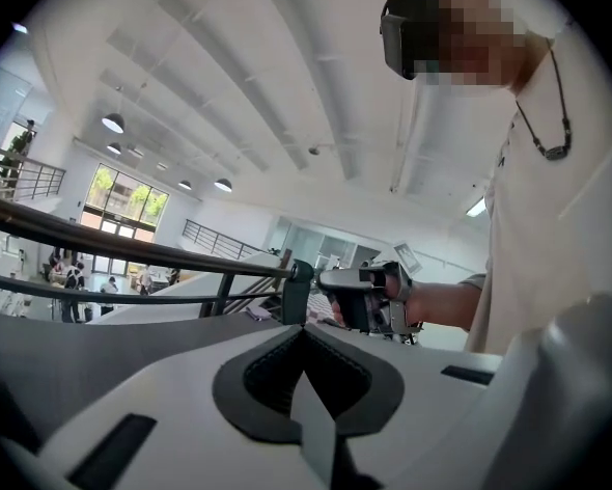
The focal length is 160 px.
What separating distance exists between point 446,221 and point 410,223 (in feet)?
2.848

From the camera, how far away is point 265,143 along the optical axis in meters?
3.661

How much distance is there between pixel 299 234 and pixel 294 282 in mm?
4588

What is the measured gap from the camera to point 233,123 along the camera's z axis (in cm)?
309.2

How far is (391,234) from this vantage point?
3238 mm

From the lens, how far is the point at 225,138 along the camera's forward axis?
3.423 m

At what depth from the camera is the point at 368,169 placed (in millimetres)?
3297

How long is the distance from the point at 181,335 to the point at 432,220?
4.214m

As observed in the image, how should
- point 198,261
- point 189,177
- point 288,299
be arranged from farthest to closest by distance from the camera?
1. point 189,177
2. point 288,299
3. point 198,261

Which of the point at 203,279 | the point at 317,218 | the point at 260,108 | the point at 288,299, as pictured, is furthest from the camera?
the point at 317,218

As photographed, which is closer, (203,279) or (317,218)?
(203,279)

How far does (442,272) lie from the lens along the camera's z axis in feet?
8.604

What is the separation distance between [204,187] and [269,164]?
3.802m

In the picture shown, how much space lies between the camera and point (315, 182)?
4236 mm

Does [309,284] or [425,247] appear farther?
[425,247]

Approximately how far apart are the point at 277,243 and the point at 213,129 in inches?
156.31

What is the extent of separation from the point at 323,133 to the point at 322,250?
139.59 inches

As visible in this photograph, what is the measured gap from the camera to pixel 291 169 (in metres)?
4.494

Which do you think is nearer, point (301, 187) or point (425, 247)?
point (425, 247)

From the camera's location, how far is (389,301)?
0.696 ft

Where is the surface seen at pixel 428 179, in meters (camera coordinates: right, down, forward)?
(2.483, -1.338, 2.551)

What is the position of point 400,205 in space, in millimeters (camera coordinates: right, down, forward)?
(2217, -939, 3274)

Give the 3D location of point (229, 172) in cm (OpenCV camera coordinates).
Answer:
(-284.4, -271.6, 519.6)
